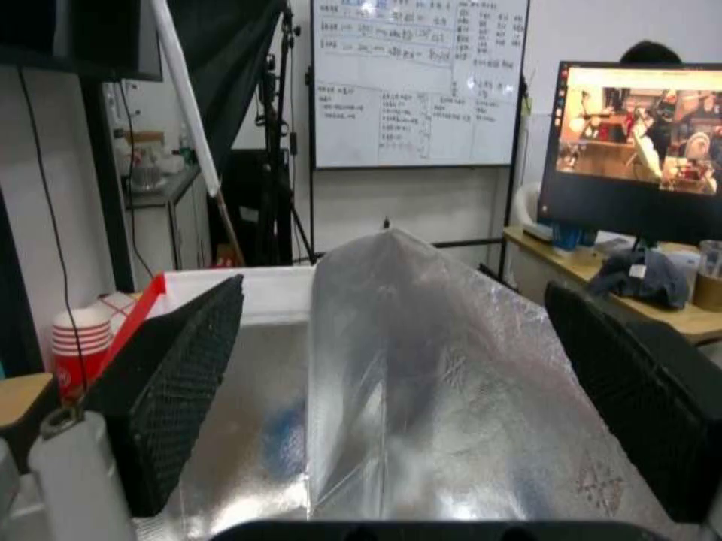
Pixel (142,216) and pixel (496,191): which of them is farther from the lens?
pixel (496,191)
How much distance separates the camera from pixel (532,129)? I need it in feet. No need to be exact.
9 feet
How far off is pixel (73,89) from whoever took this picture? I need it in feet. No need to be exact.
3 feet
Work out how far pixel (476,37) is from the camera's viewpoint. I need it in feet. No need to be exact.
8 feet
How far away from the viewer does pixel (650,82) sit? I need it in feet. No need to be exact.
3 feet
How far apart are pixel (73,89) and pixel (476,37) in real space, point to point? I need it in feet. No need to be exact.
7 feet
distance from pixel (532,129) to pixel (142,216)? I need it in feet. No need to be exact.
8 feet
